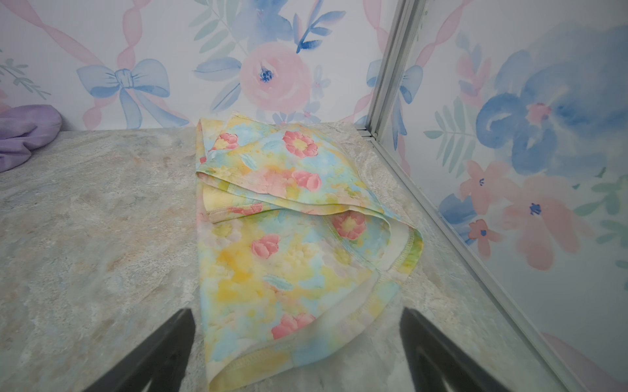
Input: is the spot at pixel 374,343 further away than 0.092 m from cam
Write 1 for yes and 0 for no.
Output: 1
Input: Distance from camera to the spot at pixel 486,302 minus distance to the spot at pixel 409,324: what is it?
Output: About 0.141 m further away.
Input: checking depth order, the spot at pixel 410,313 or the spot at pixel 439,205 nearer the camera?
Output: The spot at pixel 410,313 is nearer the lens.
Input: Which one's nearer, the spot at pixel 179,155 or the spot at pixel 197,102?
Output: Closer: the spot at pixel 179,155
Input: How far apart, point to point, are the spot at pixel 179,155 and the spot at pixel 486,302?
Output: Close to 0.456 m.
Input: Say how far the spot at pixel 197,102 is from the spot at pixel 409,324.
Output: Close to 0.489 m.
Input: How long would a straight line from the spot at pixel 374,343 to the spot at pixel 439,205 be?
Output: I'd say 0.283 m.
